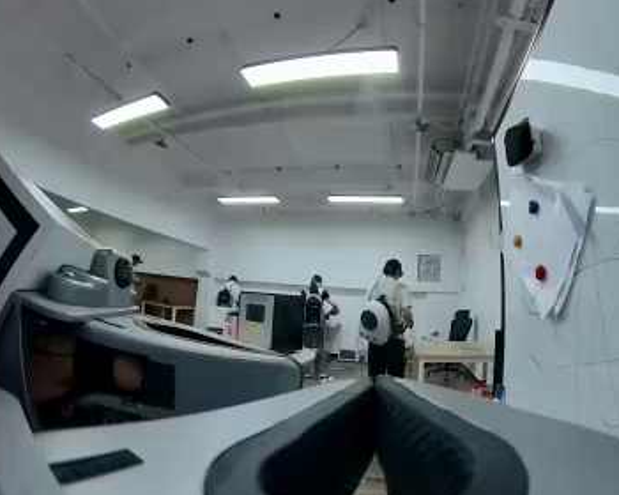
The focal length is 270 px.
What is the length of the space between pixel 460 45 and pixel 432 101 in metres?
0.73

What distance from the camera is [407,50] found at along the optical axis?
2098mm

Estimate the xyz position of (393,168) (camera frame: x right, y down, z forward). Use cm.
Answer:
(131.3, -128.2, 404.4)

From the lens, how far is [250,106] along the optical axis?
323.1cm

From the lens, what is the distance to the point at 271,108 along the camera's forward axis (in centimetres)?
327.4

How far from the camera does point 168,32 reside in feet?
7.82

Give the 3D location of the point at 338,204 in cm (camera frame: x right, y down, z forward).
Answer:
(51.4, -78.9, 481.9)

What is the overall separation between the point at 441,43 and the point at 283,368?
291.3cm

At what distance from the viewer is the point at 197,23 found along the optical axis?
2.27 metres

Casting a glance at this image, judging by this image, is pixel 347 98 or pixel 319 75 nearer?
pixel 319 75

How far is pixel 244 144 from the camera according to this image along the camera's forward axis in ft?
13.41

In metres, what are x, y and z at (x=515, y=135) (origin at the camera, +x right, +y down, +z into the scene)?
(0.382, -0.222, 0.389)

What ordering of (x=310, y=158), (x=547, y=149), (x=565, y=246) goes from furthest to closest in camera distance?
(x=310, y=158), (x=547, y=149), (x=565, y=246)

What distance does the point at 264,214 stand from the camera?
551.3 cm

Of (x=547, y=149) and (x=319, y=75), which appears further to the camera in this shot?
(x=319, y=75)

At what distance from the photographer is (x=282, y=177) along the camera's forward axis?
4878 millimetres

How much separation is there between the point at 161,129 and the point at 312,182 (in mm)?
2554

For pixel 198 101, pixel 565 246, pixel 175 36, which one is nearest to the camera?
pixel 565 246

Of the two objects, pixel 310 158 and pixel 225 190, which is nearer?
pixel 310 158

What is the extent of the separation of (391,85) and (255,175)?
3159 mm

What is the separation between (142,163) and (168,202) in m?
0.90

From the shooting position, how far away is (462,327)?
3.50 meters

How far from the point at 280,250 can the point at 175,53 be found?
3.60m
